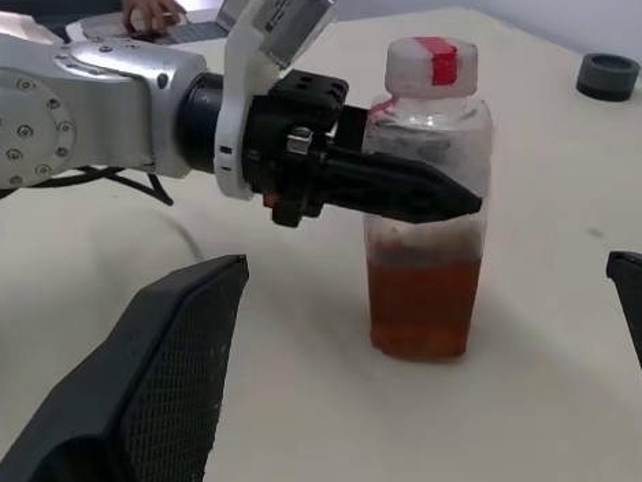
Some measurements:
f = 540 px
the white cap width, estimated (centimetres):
2.6
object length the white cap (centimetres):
3.8
